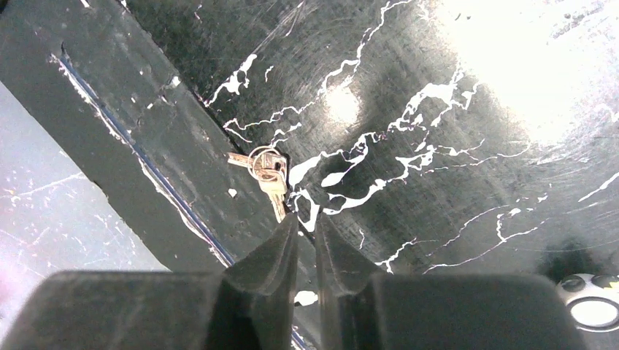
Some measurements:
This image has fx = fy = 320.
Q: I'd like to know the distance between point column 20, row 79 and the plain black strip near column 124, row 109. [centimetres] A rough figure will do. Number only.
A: 9
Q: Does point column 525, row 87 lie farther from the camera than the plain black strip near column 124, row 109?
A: nope
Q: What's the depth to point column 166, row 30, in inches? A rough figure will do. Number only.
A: 7
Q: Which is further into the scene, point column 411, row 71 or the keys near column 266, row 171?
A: keys near column 266, row 171
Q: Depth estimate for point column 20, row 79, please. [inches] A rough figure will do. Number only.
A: 9
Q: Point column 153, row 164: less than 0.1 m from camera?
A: nope
